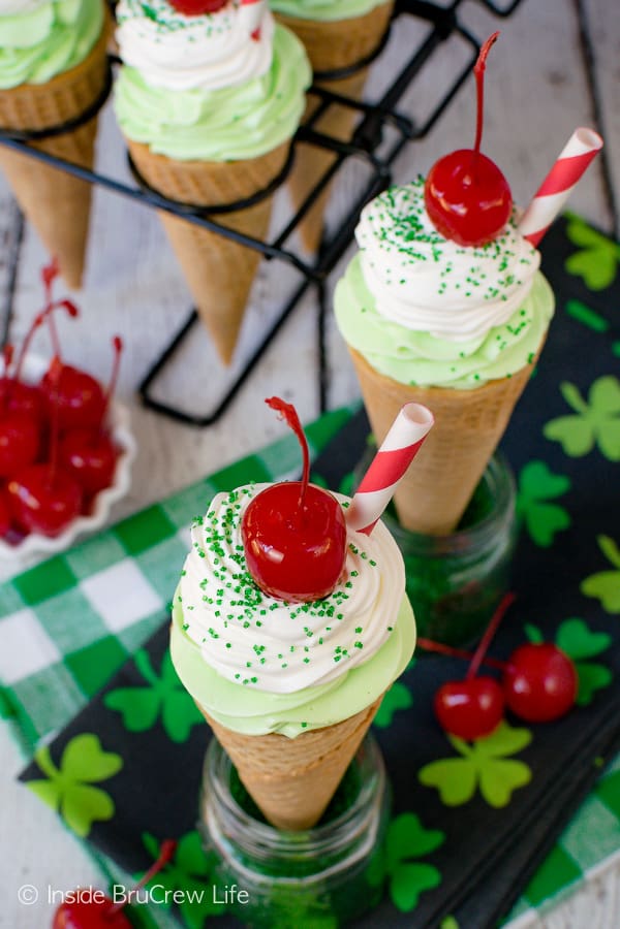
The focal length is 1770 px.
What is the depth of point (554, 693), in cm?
50.6
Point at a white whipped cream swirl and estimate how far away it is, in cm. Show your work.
Position in the image: (279, 625)
Edge pixels: (178, 591), (393, 620)
Size in pixels = √((393 − 178)² + (620 − 591)²) = 217 px
Actual size ≈ 4.9 cm
Distance = focal length × actual size / size in pixels = 1770 × 4.9 / 217 = 40.0 cm
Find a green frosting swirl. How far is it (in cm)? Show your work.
Position in the image: (299, 702)
Edge pixels: (189, 692), (404, 669)
Size in pixels = √((404 − 189)² + (692 − 669)²) = 216 px
Actual size ≈ 4.9 cm
Distance = focal length × actual size / size in pixels = 1770 × 4.9 / 216 = 40.2 cm
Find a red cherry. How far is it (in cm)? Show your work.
Position in the image: (469, 185)
Edge pixels: (463, 245), (490, 36)
Size in pixels = √((490 − 463)² + (245 − 36)²) = 211 px
Actual size ≈ 5.2 cm
Distance = focal length × actual size / size in pixels = 1770 × 5.2 / 211 = 43.6 cm
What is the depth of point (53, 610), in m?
0.54
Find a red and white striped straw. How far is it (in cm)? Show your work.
Position in the image: (389, 467)
Edge pixels: (354, 529), (422, 406)
Size in pixels = √((422 − 354)² + (529 − 406)²) = 141 px
Actual size ≈ 3.2 cm
Distance = focal length × actual size / size in pixels = 1770 × 3.2 / 141 = 40.2 cm
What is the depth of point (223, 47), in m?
0.50
